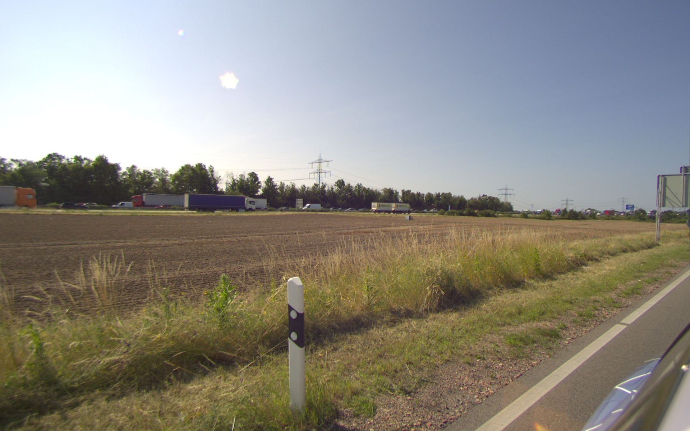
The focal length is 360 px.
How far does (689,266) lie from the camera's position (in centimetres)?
1095

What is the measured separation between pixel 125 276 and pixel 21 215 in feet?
183

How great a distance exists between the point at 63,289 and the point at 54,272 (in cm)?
321

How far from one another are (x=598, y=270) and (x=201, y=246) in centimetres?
1863

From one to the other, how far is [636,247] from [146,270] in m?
20.9

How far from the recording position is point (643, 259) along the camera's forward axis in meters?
12.4

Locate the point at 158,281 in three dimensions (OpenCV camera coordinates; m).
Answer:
(-5.38, 1.99, 10.56)

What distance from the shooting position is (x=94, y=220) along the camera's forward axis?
152ft

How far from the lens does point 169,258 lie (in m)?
15.3

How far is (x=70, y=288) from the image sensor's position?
935 cm

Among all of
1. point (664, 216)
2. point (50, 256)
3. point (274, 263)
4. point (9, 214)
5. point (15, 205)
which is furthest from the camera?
point (15, 205)

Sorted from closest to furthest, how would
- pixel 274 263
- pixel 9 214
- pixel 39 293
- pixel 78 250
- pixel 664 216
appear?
pixel 39 293 → pixel 274 263 → pixel 78 250 → pixel 664 216 → pixel 9 214

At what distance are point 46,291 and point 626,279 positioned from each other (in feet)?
47.2

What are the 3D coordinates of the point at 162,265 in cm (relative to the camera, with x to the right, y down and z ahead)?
(-669, 196, 1344)

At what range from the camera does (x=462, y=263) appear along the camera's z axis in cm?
759

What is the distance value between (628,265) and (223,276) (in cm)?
1246

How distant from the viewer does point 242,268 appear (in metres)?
13.0

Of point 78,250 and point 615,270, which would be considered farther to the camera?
point 78,250

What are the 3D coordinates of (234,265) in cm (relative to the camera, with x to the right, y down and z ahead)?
(-404, 200, 1356)

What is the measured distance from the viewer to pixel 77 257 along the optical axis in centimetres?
1499

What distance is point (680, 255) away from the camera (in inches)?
540

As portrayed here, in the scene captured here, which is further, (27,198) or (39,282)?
(27,198)
